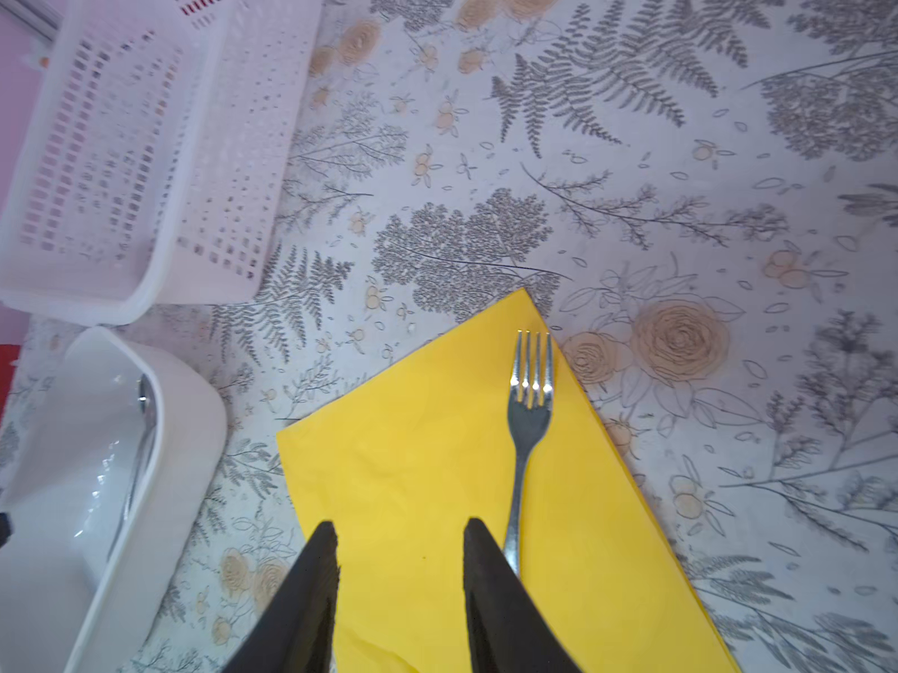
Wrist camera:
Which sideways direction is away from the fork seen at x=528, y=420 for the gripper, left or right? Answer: left
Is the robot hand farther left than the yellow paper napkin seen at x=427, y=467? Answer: yes
